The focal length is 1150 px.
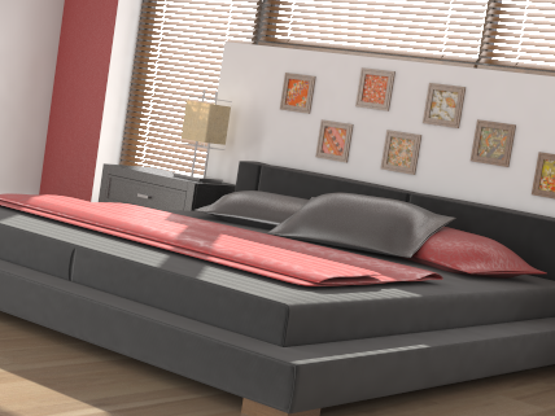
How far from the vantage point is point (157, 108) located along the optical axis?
7180mm

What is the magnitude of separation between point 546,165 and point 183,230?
187cm

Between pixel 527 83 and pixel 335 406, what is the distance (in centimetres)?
244

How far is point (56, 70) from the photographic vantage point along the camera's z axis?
7500 mm

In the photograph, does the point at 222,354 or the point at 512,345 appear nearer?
the point at 222,354

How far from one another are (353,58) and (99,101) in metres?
1.99

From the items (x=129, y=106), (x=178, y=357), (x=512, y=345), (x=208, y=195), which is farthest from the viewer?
(x=129, y=106)

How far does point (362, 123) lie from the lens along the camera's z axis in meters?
5.93

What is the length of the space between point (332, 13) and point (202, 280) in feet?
10.5

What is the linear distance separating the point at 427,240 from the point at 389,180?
0.94 m

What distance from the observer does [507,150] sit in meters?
5.42

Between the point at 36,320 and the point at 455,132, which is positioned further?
the point at 455,132

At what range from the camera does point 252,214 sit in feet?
17.5

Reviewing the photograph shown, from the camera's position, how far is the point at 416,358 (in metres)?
3.62

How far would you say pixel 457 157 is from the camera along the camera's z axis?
559 centimetres

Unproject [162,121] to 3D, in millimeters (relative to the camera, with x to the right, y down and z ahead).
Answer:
(-715, -540, 7143)

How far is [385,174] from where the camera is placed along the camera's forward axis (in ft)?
19.1

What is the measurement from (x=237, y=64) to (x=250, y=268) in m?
2.83

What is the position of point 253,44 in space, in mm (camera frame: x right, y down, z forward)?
(-134, -902, 6376)

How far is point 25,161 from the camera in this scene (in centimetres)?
744

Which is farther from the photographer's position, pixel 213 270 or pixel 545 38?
pixel 545 38

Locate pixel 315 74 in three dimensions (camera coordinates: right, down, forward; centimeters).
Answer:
(20, -71, 612)

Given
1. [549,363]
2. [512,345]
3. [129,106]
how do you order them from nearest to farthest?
[512,345], [549,363], [129,106]
